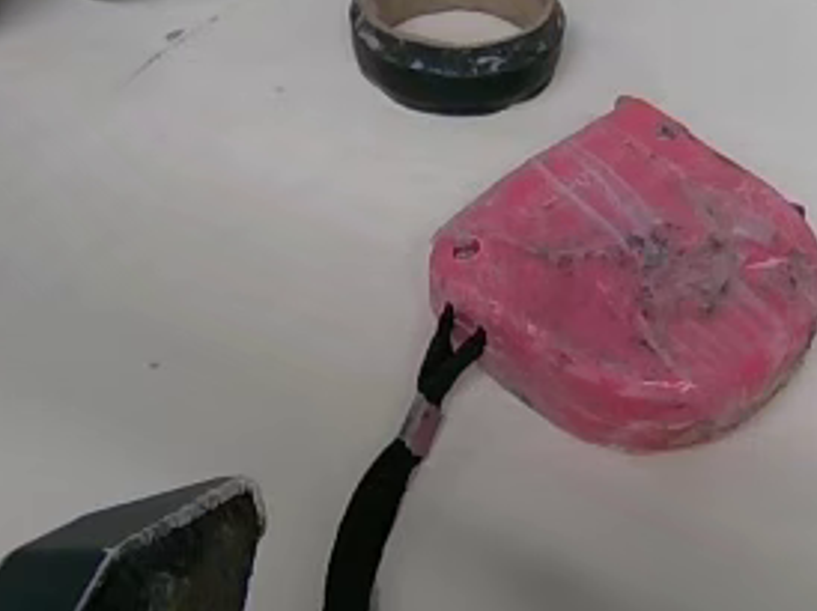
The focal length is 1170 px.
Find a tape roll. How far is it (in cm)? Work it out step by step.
Pixel: (439, 78)
Edges: (353, 31), (565, 31)
Size in pixels = 565 - 353 = 212 px
Real size: about 4.3 cm
Distance = focal length * real size / size in pixels = 1170 * 4.3 / 212 = 23.7 cm
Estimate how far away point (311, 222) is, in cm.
22.4
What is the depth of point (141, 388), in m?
0.195
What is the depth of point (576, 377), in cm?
18.4
